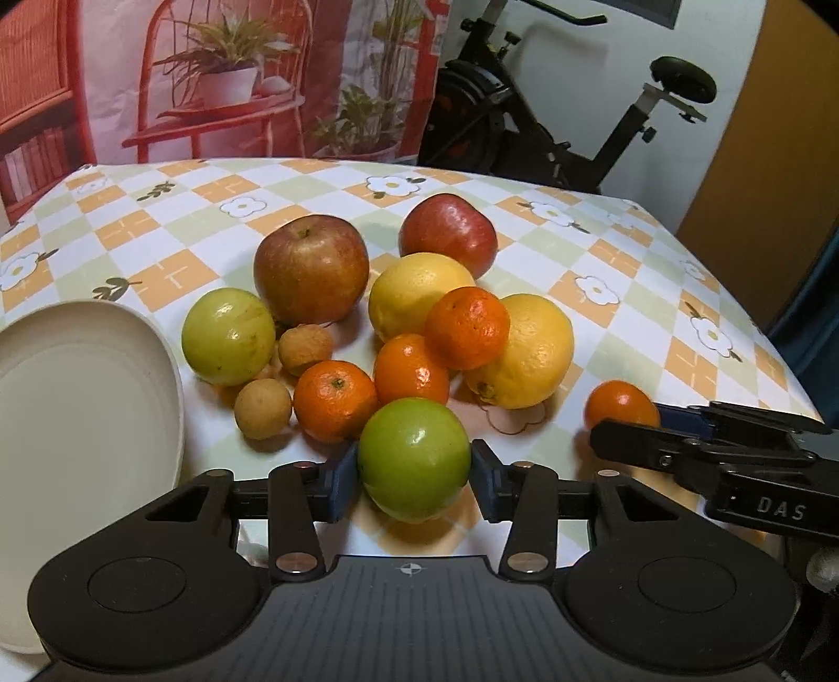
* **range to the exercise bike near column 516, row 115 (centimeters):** 106.8
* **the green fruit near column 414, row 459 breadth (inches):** 1.7
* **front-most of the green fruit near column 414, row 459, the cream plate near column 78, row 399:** green fruit
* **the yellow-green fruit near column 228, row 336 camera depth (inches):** 6.5
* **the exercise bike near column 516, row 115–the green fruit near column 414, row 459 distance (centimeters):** 128.3
